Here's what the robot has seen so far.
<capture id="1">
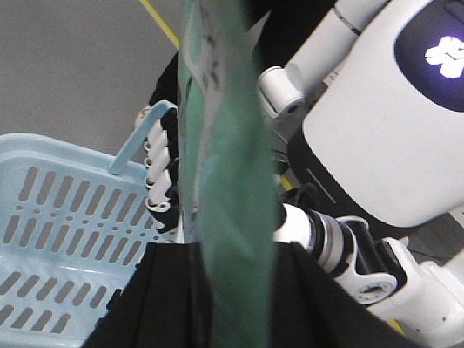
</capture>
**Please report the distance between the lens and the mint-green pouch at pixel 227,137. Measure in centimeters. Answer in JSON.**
{"value_cm": 8.3}

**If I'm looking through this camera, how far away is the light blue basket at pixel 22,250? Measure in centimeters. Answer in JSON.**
{"value_cm": 48.1}

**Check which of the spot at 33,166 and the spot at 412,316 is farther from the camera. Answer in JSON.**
{"value": "spot at 412,316"}

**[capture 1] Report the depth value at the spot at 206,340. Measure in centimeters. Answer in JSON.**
{"value_cm": 8.8}

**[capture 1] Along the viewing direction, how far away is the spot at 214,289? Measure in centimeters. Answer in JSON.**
{"value_cm": 8.6}

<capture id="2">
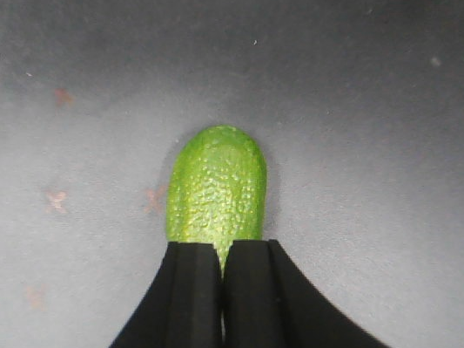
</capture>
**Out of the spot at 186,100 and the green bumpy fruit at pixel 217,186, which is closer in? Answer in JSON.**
{"value": "green bumpy fruit at pixel 217,186"}

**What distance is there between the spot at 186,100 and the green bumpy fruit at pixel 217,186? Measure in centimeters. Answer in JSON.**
{"value_cm": 6.9}

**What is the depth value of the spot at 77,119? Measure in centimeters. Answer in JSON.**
{"value_cm": 23.1}

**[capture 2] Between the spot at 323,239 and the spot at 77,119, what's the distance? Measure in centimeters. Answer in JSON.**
{"value_cm": 14.8}

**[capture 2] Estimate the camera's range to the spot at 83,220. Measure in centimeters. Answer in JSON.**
{"value_cm": 22.6}

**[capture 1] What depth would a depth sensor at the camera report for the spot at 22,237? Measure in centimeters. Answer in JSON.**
{"value_cm": 47.3}

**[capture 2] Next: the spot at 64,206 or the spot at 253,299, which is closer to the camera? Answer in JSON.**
{"value": "spot at 253,299"}

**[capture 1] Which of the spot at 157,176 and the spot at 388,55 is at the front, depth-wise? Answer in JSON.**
{"value": "spot at 157,176"}

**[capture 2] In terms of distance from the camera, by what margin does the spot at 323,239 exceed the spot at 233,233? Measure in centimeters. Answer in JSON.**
{"value_cm": 4.3}

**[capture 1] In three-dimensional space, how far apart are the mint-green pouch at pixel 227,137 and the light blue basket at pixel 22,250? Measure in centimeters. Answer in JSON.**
{"value_cm": 47.1}

